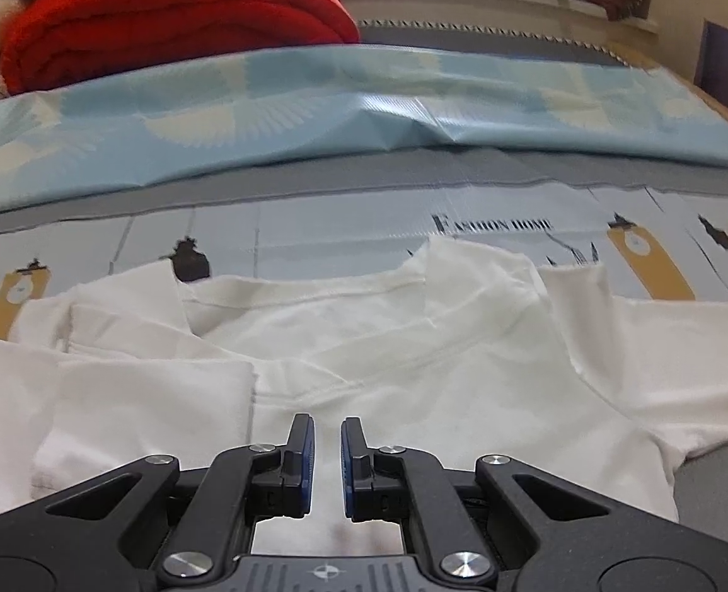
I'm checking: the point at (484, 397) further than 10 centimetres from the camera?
Yes
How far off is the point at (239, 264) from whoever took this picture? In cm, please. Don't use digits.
Forty centimetres
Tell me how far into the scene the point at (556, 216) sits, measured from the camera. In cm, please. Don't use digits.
Forty-six centimetres
